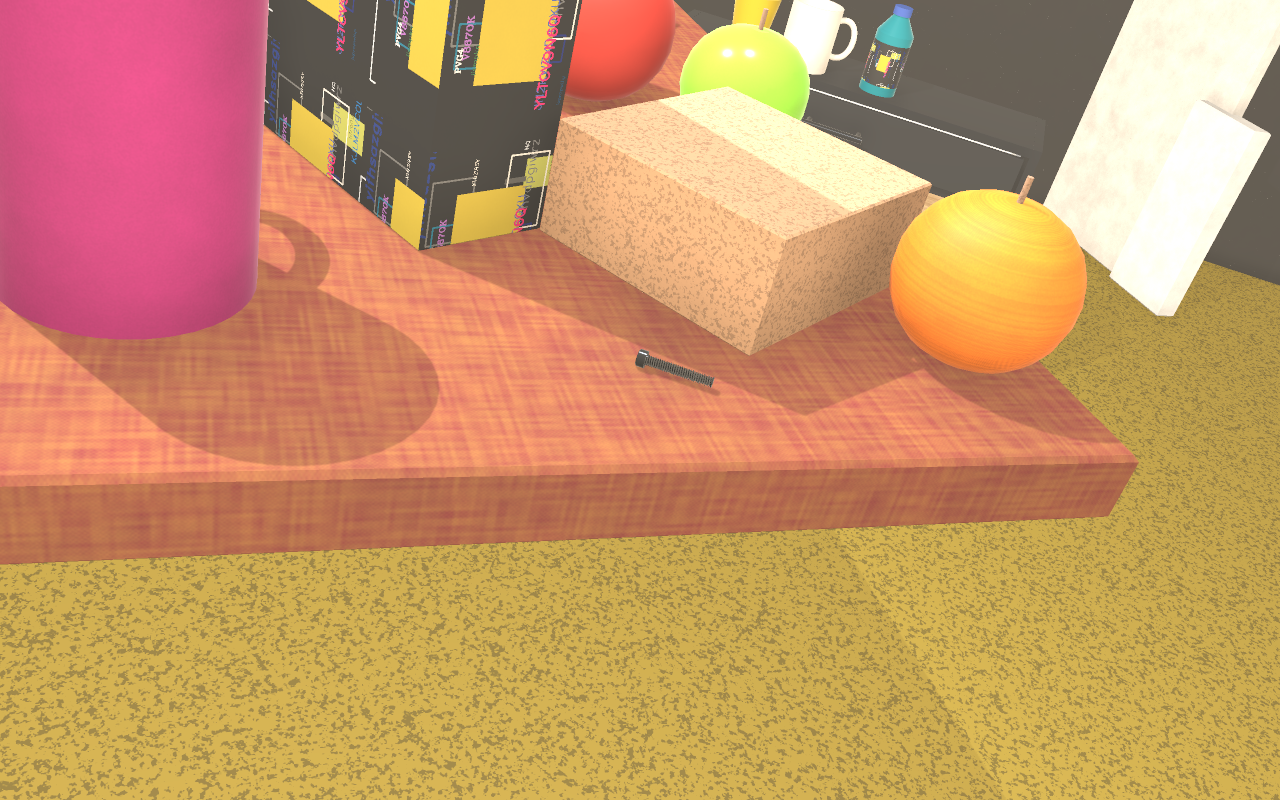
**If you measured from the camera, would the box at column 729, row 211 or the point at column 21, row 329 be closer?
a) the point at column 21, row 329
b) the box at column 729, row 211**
a)

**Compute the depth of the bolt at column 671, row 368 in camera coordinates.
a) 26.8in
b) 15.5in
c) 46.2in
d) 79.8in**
b)

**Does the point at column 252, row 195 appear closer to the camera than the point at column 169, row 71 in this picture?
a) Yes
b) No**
b)

